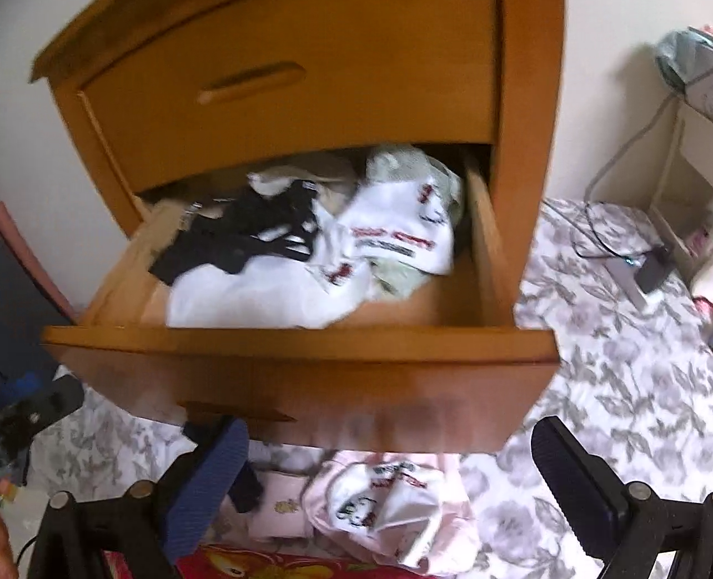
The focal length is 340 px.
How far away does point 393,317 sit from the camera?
0.883 ft

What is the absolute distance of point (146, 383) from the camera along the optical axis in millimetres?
204

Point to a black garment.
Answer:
[237,242]

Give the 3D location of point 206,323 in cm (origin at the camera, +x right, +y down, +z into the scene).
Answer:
(-12.1, 2.6, 25.8)

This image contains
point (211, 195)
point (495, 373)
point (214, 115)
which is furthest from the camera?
point (211, 195)

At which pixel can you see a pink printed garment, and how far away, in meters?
(387, 503), 0.268 meters

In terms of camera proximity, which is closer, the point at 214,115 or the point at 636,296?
the point at 214,115

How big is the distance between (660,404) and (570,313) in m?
0.196

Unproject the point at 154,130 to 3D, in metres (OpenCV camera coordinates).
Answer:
(-0.196, -0.156, 0.263)

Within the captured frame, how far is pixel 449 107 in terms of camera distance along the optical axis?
0.230m

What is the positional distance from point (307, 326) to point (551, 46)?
277 millimetres

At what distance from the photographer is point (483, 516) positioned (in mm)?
290

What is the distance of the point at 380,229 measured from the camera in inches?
11.43

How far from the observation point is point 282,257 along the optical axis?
0.953 ft

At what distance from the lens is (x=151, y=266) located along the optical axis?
326 millimetres

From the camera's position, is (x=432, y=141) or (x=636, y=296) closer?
(x=432, y=141)

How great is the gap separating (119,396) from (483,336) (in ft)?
1.012

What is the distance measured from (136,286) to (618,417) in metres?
0.592

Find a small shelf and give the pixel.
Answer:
(711, 130)

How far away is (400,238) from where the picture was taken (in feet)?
0.922
